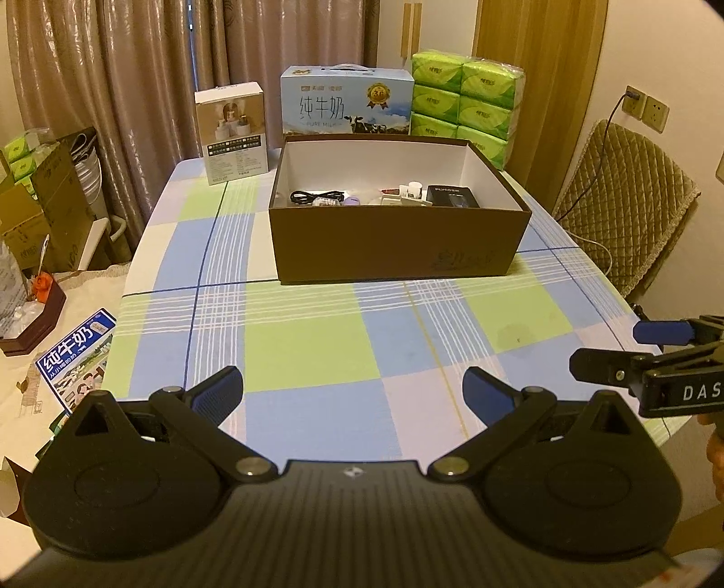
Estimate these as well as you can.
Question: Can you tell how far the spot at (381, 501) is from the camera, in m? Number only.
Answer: 0.051

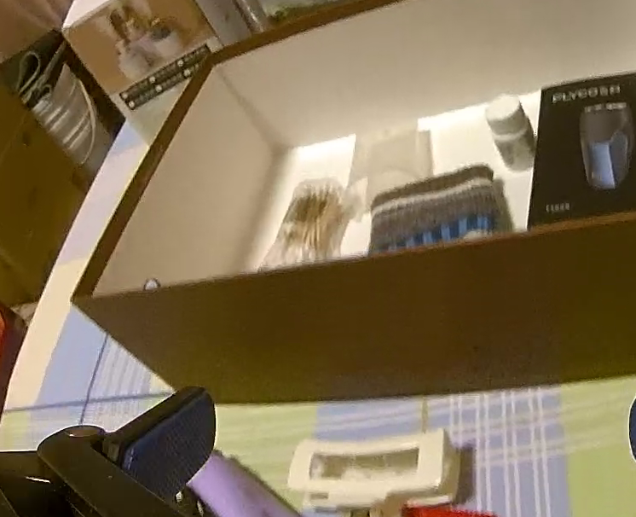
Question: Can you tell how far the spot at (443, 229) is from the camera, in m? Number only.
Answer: 0.375

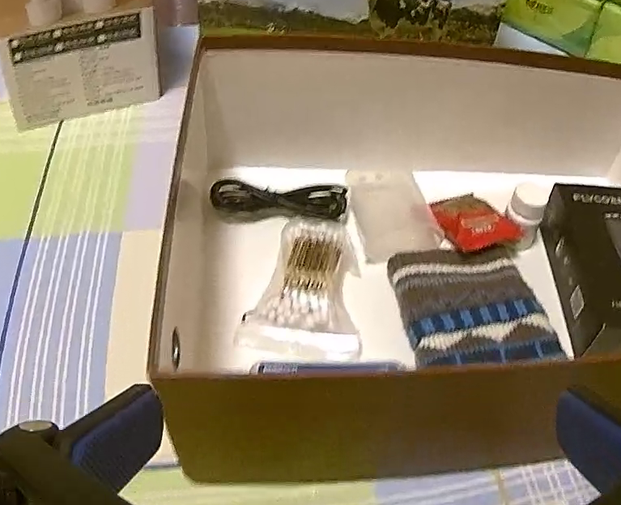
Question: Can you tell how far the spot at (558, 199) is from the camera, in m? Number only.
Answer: 0.403

